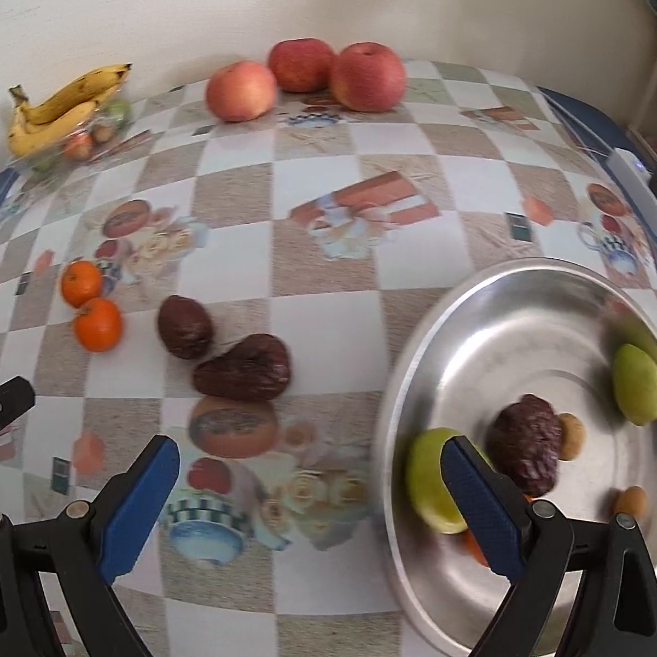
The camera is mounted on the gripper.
**Question:** Which direction word would mislead someone about where the green fruit at (x=432, y=501) is relative to the dark wrinkled fruit at (x=253, y=371), left or right?
**Answer:** left

**Question:** If the dark wrinkled fruit at (x=253, y=371) is towed to the left on screen, is it being pulled toward the green fruit at (x=432, y=501)?
**Answer:** no

